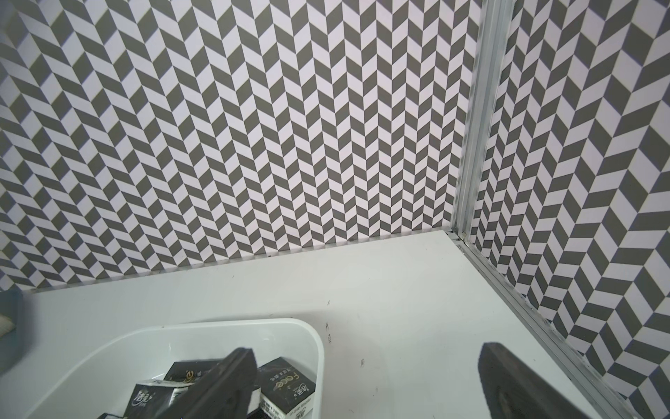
Question: In this wrist-cam shot, should you move up or down to point straight at the pocket tissues at 286,392?
Answer: Go down to aim at the pocket tissues at 286,392.

Question: how far forward must the claw go to be level with the pocket tissues at 286,392
Report lengths in centimeters.
Answer: Around 7.3 cm to go.

Question: how far sideways is the pocket tissues at 286,392 from the tool tip
Report lengths in centimeters.
Answer: Just about 6.3 cm to the left.

